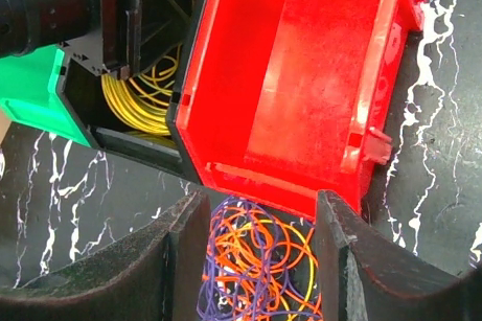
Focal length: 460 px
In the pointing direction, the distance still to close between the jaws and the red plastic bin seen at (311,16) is 20.8 cm.
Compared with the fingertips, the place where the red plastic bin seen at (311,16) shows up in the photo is higher.
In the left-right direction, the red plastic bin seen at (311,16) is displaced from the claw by 3.1 cm to the right.
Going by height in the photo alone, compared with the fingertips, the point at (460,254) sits lower.
